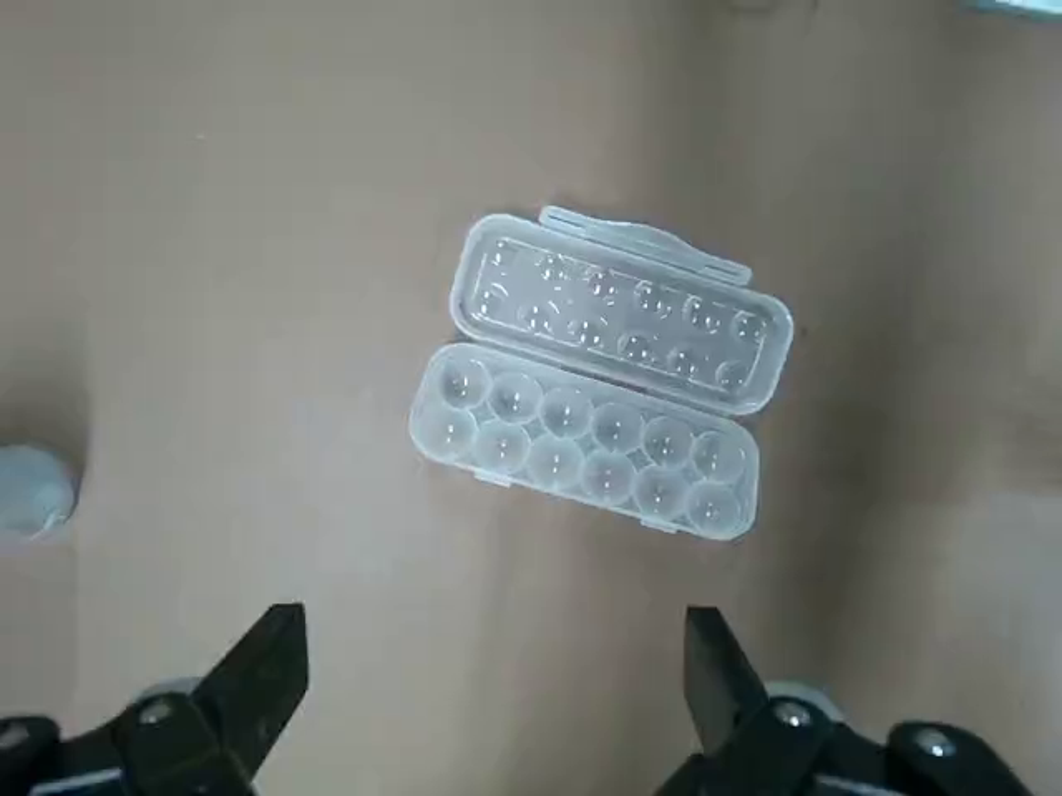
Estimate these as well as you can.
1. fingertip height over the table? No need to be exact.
44 cm
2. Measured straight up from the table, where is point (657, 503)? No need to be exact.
4 cm
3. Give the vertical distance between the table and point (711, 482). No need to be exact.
3 cm
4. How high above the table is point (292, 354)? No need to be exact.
0 cm
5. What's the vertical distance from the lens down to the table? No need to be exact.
59 cm
